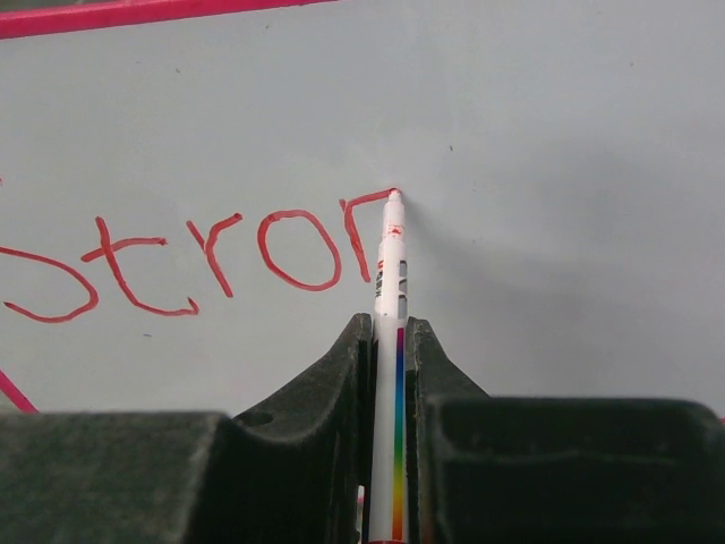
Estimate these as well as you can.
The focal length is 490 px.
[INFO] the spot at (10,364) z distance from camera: 23.1 centimetres
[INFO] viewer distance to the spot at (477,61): 16.3 centimetres
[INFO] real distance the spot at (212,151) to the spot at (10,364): 14.2 centimetres
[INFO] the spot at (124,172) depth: 17.9 centimetres
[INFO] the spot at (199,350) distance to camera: 23.6 centimetres
